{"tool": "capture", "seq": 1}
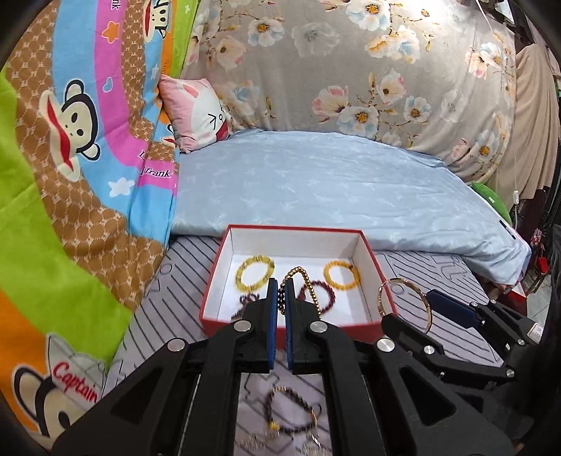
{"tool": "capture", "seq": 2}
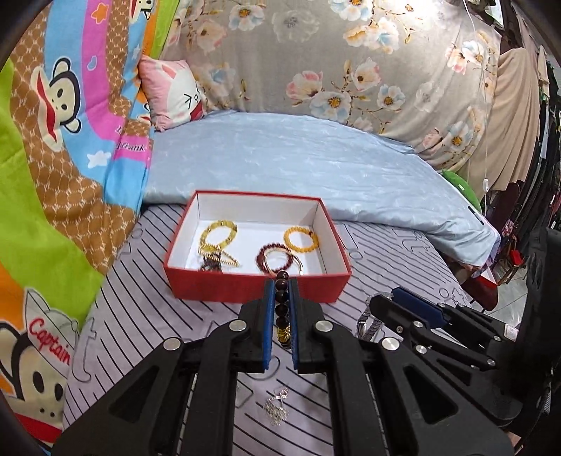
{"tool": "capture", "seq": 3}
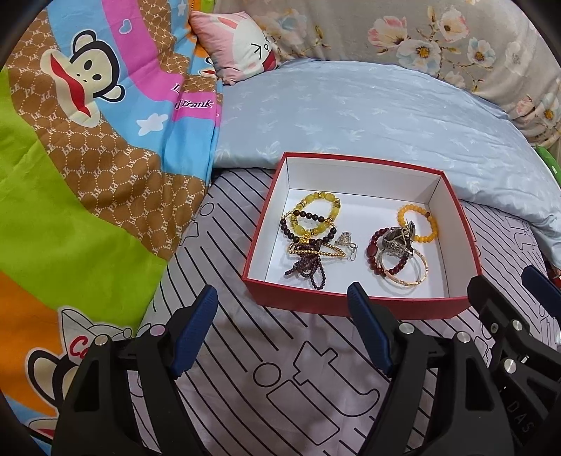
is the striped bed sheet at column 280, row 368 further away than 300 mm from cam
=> no
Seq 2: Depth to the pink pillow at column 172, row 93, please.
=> 669 mm
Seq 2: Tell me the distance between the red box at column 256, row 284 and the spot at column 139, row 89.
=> 879 mm
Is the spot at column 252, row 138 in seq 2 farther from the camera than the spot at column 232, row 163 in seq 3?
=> yes
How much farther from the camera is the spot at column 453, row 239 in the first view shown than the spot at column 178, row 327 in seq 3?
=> 336 mm
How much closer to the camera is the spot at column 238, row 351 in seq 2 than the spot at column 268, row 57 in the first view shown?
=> 706 mm
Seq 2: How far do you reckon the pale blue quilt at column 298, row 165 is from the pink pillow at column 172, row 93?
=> 619 mm
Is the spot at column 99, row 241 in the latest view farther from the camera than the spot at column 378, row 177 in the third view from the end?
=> no
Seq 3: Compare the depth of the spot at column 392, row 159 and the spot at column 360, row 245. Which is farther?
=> the spot at column 392, row 159
